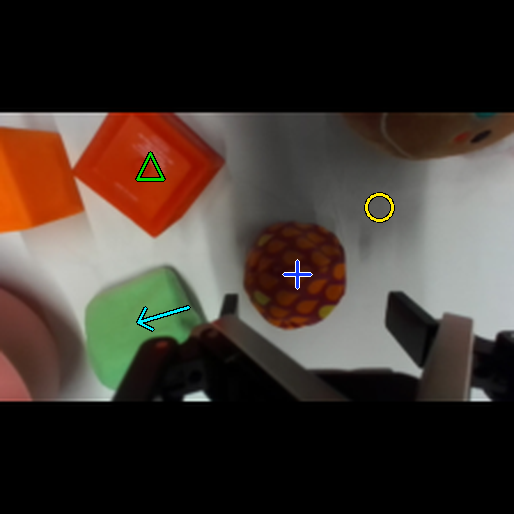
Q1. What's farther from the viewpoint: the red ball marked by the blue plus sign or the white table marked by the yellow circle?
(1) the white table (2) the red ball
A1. 1

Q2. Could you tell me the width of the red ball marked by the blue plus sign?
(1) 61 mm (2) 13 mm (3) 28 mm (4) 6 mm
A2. 1

